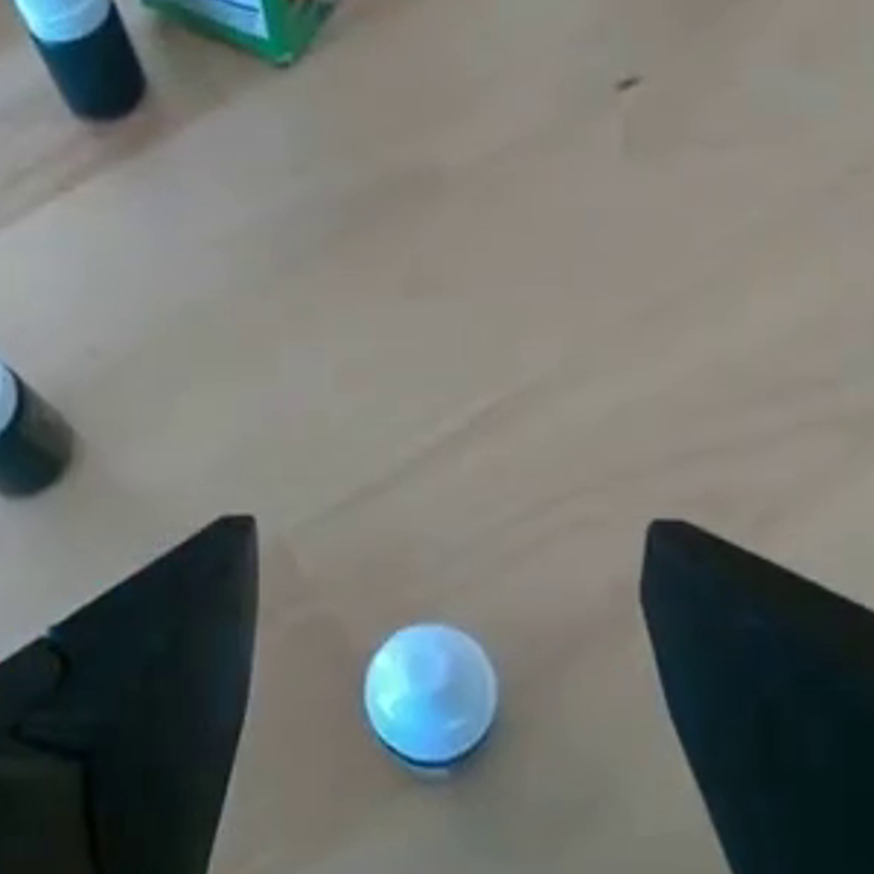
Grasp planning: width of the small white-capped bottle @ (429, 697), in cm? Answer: Probably around 2.1 centimetres.
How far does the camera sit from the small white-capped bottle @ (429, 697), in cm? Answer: That's 14.1 centimetres.
